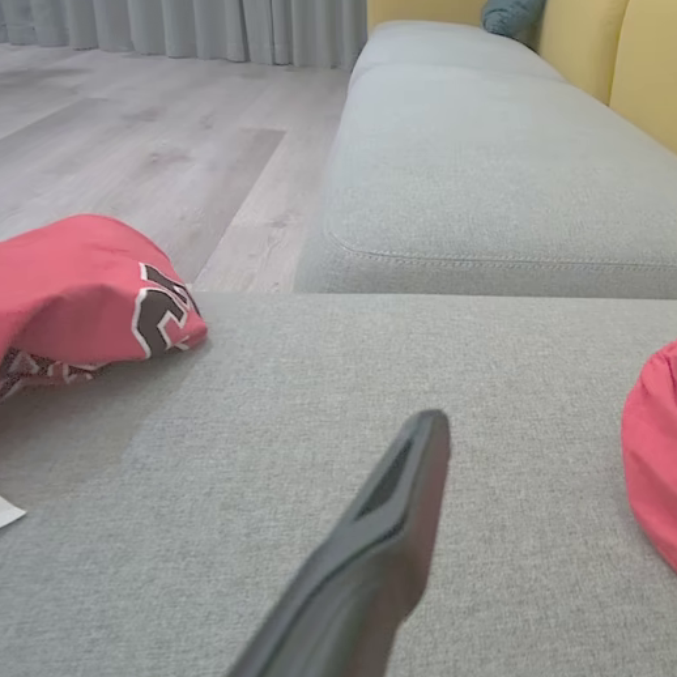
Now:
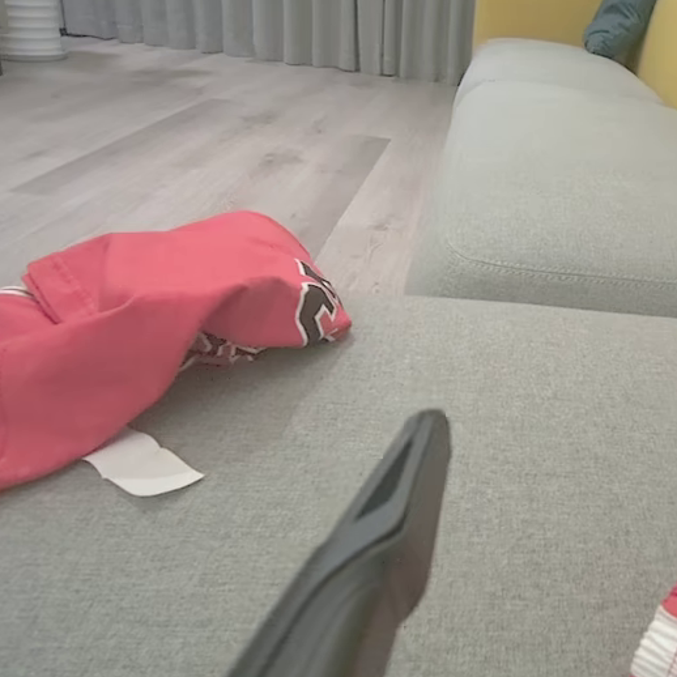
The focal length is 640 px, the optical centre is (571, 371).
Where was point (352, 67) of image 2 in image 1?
[241, 57]
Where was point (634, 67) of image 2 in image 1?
[534, 45]
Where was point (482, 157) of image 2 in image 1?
[371, 143]
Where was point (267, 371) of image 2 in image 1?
[108, 389]
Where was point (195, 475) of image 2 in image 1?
[16, 512]
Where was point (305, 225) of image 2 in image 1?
[195, 227]
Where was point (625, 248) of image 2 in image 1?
[520, 230]
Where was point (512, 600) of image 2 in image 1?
hidden
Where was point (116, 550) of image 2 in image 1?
out of view
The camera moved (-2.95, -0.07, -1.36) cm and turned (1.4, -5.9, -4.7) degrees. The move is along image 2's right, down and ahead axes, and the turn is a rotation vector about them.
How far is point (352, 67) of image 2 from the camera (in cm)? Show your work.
Same point in image 1: (241, 57)
Lens distortion: small
With the camera's turn undone = (241, 57) rotated by (-1.4, 5.9, 4.7) degrees = (348, 67)
Disparity in x = 348 - 352 = -4 px, too small to triangulate
Estimated depth ≈ 347.4 cm
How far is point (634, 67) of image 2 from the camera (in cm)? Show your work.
Same point in image 1: (534, 45)
Lens distortion: small
With the camera's turn undone = (534, 45) rotated by (-1.4, 5.9, 4.7) degrees = (626, 65)
Disparity in x = 626 - 634 = -8 px, too small to triangulate
Estimated depth ≈ 237.1 cm
